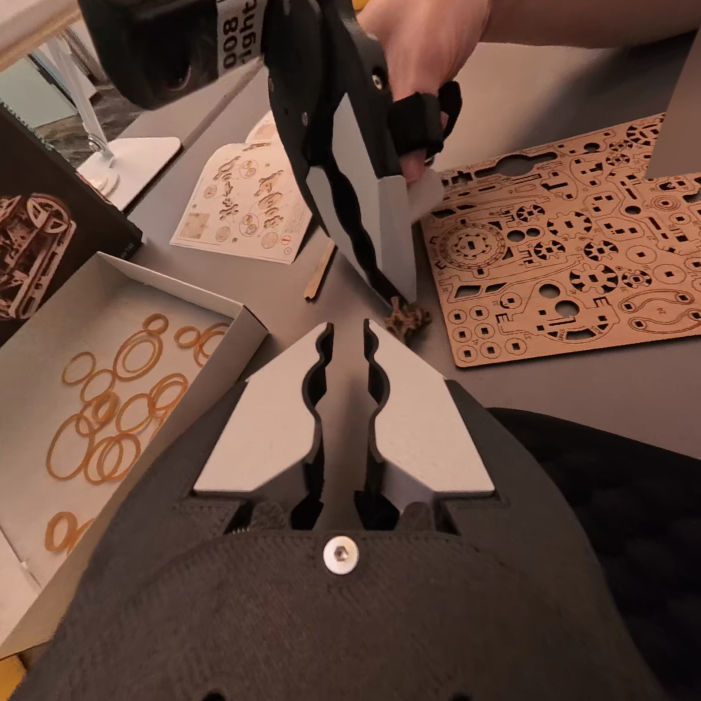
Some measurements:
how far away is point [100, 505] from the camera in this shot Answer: 0.174m
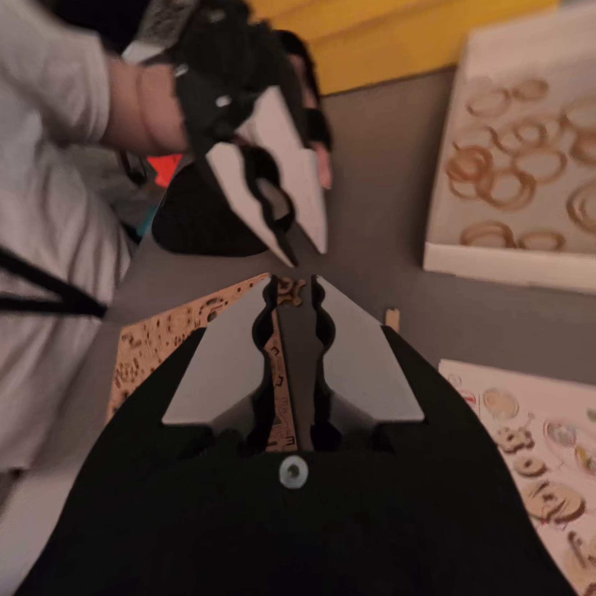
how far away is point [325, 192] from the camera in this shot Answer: 0.235m
